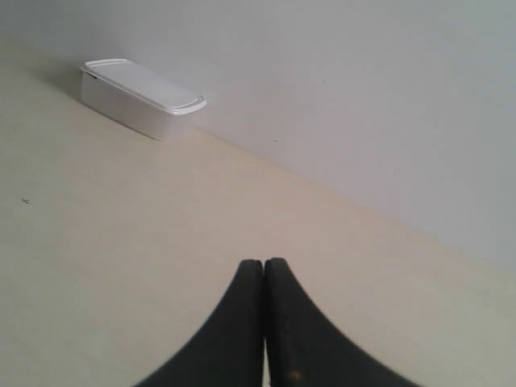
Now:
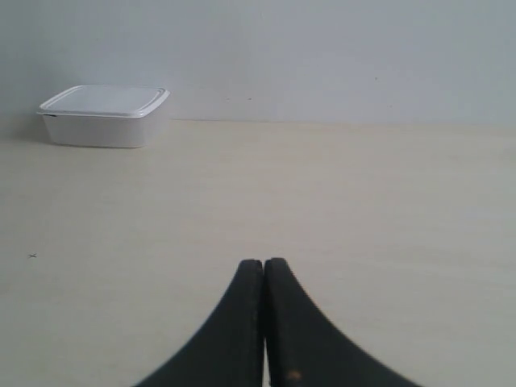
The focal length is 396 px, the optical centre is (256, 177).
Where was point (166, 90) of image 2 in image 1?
[205, 100]
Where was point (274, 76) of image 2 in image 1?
[307, 131]
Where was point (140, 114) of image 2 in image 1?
[175, 112]
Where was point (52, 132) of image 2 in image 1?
[84, 91]
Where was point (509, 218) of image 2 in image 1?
[473, 355]
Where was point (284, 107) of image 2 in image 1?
[303, 162]
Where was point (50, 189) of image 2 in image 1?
[63, 144]
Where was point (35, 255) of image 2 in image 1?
[27, 202]
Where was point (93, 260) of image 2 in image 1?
[82, 231]
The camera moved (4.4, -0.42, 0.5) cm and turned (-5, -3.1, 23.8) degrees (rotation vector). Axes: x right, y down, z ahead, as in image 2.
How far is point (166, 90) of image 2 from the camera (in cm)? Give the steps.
In image 1: (205, 100)
Lens distortion: small
Without the rotation = (205, 100) rotated by (5, 3.1, -23.8) degrees = (191, 88)
Disparity in x = 191 − 166 = 25 px
Pixels from centre = 191 − 256 = -65 px
Depth = (focal length × move right − pixels from centre × move ahead) / disparity = (396 × 4.4 − (-65) × 0.5) / 25 = (1742.4 − (-32.5)) / 25 = 1774.9 / 25 = 71.0 cm
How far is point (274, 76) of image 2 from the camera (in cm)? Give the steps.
In image 1: (307, 131)
Lens distortion: small
Without the rotation = (307, 131) rotated by (5, 3.1, -23.8) degrees = (299, 74)
Disparity in x = 299 − 274 = 25 px
Pixels from centre = 299 − 256 = 43 px
Depth = (focal length × move right − pixels from centre × move ahead) / disparity = (396 × 4.4 − 43 × 0.5) / 25 = (1742.4 − 21.5) / 25 = 1720.9 / 25 = 68.8 cm
